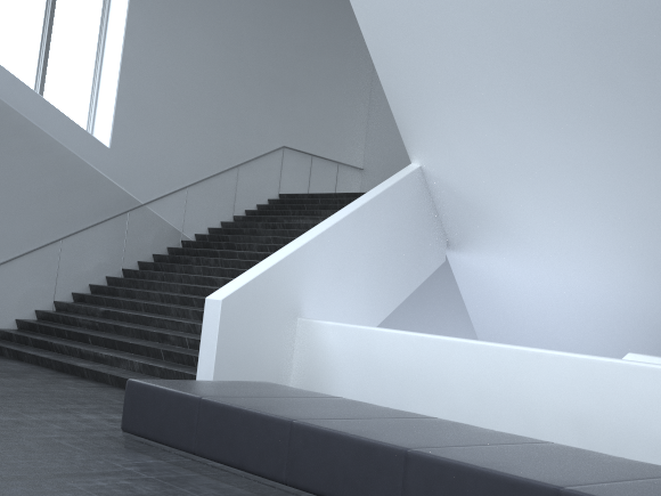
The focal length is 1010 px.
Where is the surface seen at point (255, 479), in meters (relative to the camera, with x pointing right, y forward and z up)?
(-0.52, 7.33, -1.63)

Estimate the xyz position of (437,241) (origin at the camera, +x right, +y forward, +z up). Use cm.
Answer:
(188, 1779, 12)

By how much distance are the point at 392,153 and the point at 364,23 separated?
10623mm

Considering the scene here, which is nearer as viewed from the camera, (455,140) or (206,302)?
(206,302)

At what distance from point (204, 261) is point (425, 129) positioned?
521 cm

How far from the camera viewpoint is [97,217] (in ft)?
61.9

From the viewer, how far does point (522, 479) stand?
5511 mm

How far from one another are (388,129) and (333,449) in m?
19.3

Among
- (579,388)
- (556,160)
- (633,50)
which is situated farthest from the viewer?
(556,160)

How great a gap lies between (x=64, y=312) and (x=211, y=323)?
22.2 ft

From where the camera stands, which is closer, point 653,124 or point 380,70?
point 653,124

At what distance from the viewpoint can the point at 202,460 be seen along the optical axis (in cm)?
786

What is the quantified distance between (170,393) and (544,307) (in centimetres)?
1035

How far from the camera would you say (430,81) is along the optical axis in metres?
14.5

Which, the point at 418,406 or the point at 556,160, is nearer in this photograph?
the point at 418,406

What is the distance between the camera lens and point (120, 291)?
17.9m

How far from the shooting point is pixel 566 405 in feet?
32.4

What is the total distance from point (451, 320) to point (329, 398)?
48.0 feet

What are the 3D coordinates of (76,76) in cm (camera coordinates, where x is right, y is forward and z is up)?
(-472, 1901, 320)

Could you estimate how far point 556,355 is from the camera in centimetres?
1004

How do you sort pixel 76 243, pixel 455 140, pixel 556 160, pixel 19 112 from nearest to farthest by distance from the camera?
pixel 556 160 → pixel 455 140 → pixel 19 112 → pixel 76 243

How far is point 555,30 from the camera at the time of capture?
11484 millimetres

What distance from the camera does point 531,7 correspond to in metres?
11.5
